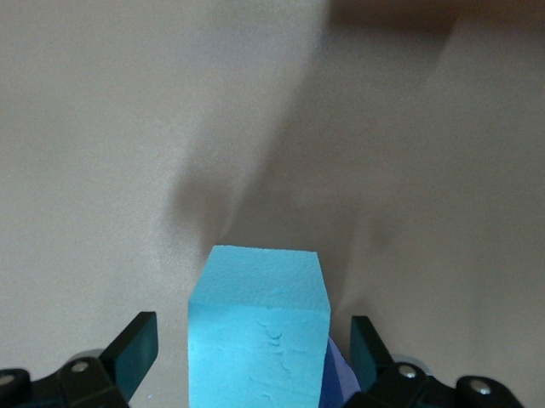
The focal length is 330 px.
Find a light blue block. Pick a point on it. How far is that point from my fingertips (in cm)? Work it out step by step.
Where the fingertips would meet: pixel (254, 332), depth: about 16.4 cm
Light blue block: pixel (260, 310), depth: about 13.1 cm
Forward = object depth - fingertip depth = 13.1 - 16.4 = -3.3 cm
Right of the fingertips: about 0.4 cm
Down from the fingertips: about -2.1 cm
Straight-line distance = sqrt(forward^2 + right^2 + down^2) = sqrt((-3.3)^2 + 0.4^2 + (-2.1)^2) = 3.9 cm
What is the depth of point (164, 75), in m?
0.164
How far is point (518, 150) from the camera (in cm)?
17.3
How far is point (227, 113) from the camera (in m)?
0.168
